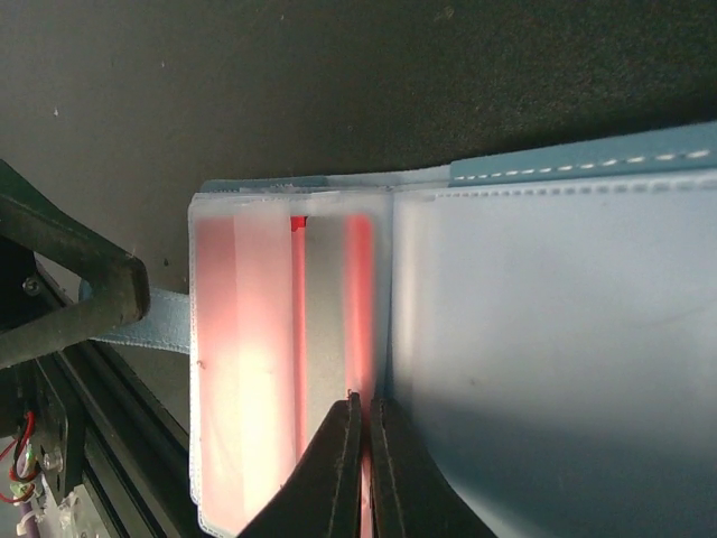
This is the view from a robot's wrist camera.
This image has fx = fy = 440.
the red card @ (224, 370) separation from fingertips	4 centimeters
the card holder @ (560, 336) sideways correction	3 centimeters to the right
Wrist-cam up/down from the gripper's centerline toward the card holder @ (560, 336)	Up
